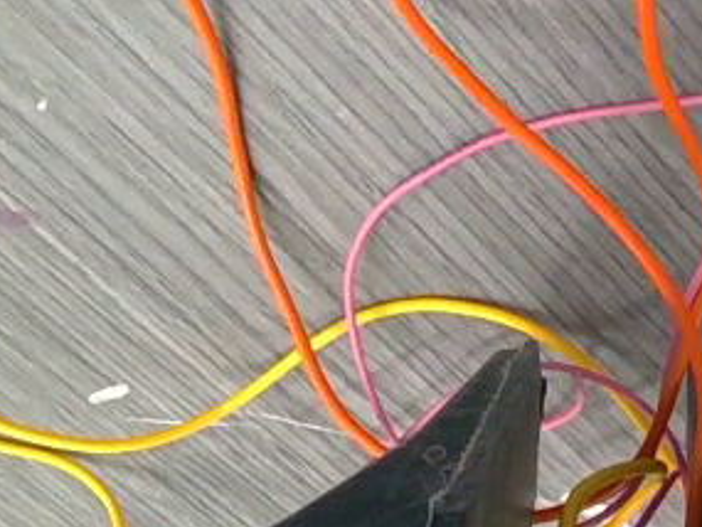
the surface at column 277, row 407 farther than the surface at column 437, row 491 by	9.0 centimetres
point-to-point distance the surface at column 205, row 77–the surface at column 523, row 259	5.0 centimetres
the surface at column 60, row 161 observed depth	16.9 centimetres
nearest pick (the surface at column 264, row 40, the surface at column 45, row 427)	The surface at column 264, row 40
